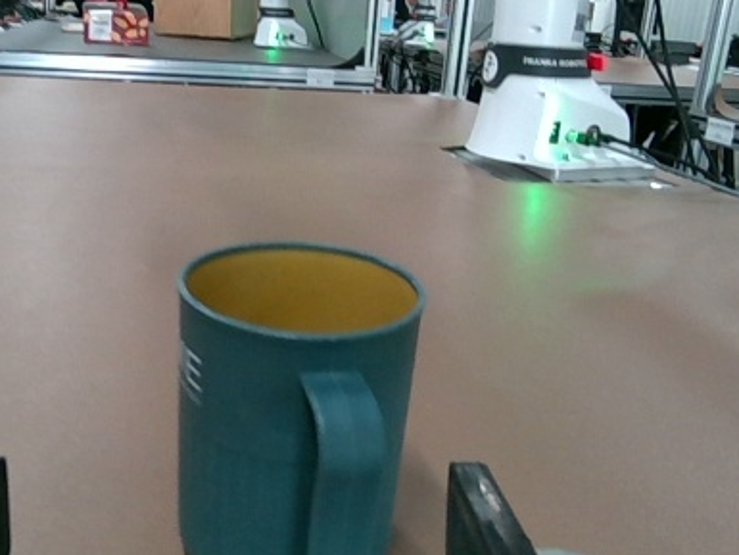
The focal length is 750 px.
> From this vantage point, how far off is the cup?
0.214 m.
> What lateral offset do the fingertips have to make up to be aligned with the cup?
0.007 m to the right.
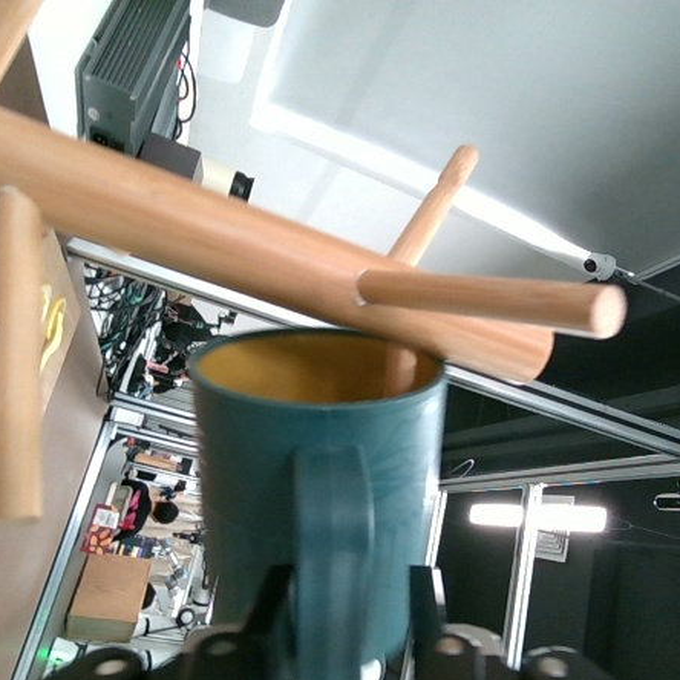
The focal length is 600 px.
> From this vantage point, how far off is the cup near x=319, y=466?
0.133 m.
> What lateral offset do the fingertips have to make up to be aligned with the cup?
0.006 m to the left.
